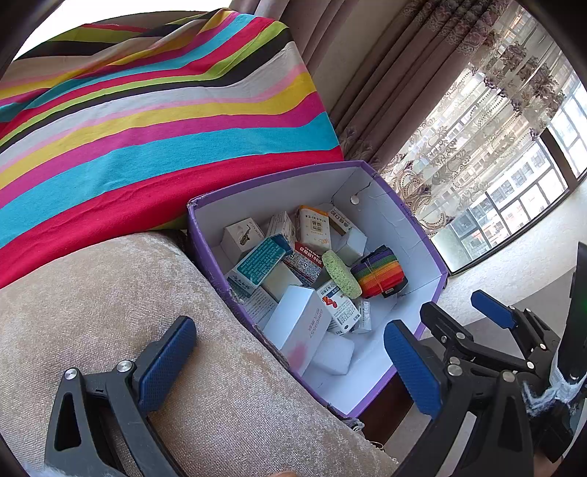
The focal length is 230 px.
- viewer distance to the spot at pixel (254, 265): 22.9 cm
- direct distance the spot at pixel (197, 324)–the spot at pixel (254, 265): 12.9 cm
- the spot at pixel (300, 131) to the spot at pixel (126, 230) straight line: 29.6 cm
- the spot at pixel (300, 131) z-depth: 34.3 cm
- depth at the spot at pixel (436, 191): 80.7 cm
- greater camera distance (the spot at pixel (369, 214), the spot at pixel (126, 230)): The spot at pixel (369, 214)
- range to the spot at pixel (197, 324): 10.1 cm
